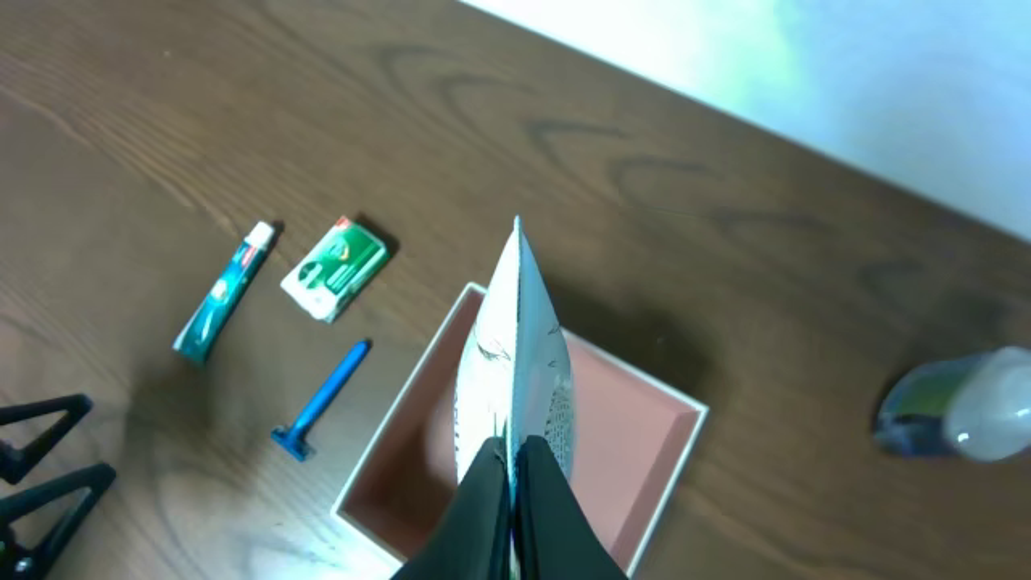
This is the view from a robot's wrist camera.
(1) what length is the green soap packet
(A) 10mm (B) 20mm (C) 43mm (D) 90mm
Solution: D
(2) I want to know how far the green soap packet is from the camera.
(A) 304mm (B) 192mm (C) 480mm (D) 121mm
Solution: C
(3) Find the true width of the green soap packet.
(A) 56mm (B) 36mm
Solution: A
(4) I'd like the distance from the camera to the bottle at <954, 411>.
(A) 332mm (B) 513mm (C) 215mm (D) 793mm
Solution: A
